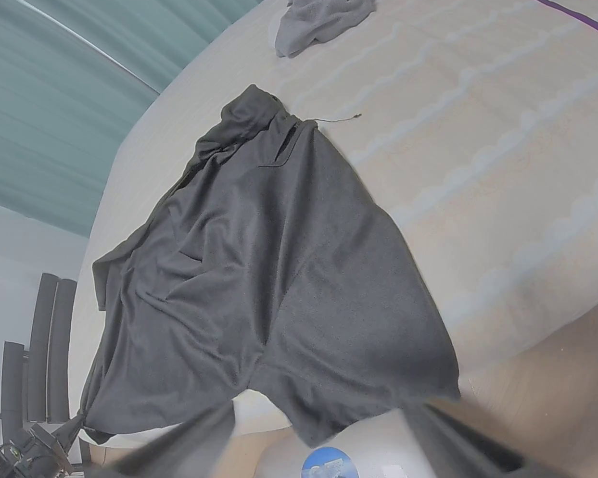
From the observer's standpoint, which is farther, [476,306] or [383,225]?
[383,225]

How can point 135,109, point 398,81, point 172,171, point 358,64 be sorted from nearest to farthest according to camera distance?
point 398,81
point 358,64
point 172,171
point 135,109

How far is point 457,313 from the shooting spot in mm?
136

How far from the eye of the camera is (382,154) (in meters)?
0.21

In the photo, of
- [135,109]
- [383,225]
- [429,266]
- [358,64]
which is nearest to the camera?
[429,266]

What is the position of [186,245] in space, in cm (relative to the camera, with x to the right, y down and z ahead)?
(-13.4, 0.5, 28.6)

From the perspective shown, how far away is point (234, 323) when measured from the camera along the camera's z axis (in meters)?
0.22

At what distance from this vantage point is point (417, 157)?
19.3 centimetres

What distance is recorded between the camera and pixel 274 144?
0.30m

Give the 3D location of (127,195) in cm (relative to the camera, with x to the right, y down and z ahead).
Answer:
(-49.8, -13.8, 65.3)

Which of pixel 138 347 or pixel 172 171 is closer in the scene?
pixel 138 347

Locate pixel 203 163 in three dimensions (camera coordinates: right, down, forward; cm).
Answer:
(-14.5, -11.7, 37.0)

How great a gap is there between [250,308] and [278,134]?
205 millimetres

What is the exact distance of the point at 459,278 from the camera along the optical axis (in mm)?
142

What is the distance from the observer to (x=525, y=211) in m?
0.13

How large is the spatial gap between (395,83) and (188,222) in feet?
0.98

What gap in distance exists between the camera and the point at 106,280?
434 millimetres

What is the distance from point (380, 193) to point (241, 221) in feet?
0.45

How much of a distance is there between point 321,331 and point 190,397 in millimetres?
174

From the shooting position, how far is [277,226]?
23.6 cm

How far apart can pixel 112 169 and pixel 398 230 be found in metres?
1.47

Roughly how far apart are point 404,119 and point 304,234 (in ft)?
0.47

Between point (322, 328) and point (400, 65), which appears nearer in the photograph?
point (322, 328)
